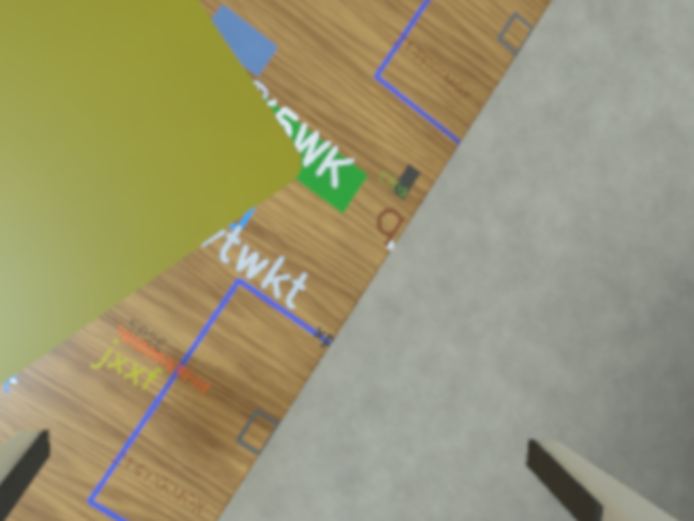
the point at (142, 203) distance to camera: 0.24 m.
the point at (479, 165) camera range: 1.27 m.
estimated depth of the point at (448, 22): 0.28 m.
